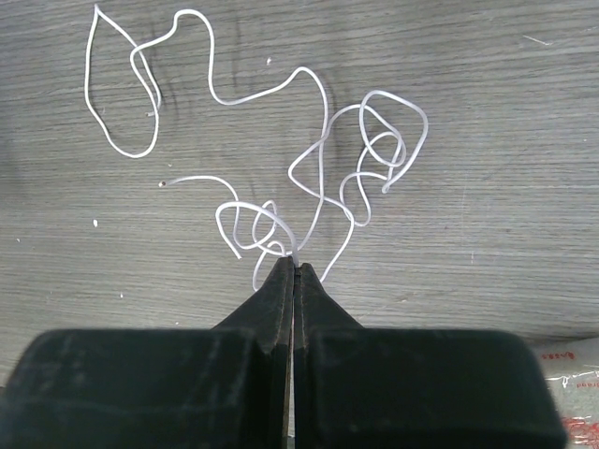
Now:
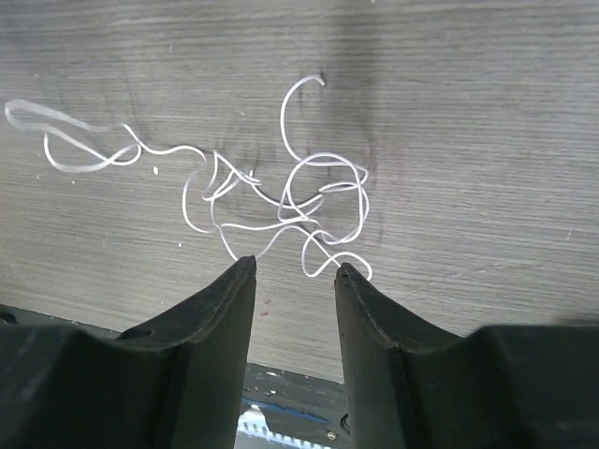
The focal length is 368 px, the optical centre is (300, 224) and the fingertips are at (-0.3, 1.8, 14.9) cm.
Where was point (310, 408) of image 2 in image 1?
out of view
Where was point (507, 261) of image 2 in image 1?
[424, 289]
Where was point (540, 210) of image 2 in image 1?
[442, 237]
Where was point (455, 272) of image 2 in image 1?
[380, 304]
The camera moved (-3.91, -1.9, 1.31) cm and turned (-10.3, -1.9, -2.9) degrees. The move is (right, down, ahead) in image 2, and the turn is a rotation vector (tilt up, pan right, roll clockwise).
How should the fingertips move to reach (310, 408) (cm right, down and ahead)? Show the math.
Match in image 1: out of view, so can't triangulate
Depth: about 35.2 cm
Right of the camera: about 0.9 cm
Down from the camera: about 17.8 cm
From the fingertips = (right, down, depth) - fingertips = (0.9, 17.8, 35.2) - (-0.3, 1.8, 14.9) = (1.2, 16.0, 20.3) cm
Would the fingertips close on that exact spot? no
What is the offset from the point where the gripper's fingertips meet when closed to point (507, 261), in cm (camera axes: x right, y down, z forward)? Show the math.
Match in image 1: (424, 289)
Lens distortion: small
Without the rotation = (424, 289) rotated by (10.3, 1.9, 2.9) degrees = (434, 229)
Shift in x = 434 - 507 = -73 px
Pixels from centre = 434 - 300 = 134 px
Depth = (focal length * move right - pixels from centre * move ahead) / shift = (368 * (-3.91) - 134 * 1.31) / (-73) = (-1438.88 - 175.54) / (-73) = -1614.42 / (-73) = 22.1 cm
Right of the camera = (x - centre x) * depth / focal length = (507 - 300) * 22.1 / 368 = 12.4 cm
Down from the camera = (y - centre y) * depth / focal length = (261 - 224) * 22.1 / 368 = 2.2 cm
From the fingertips = (right, down, depth) - fingertips = (12.4, 2.2, 22.1) - (-0.3, 1.8, 14.9) = (12.7, 0.4, 7.2) cm
Would the fingertips close on that exact spot? no
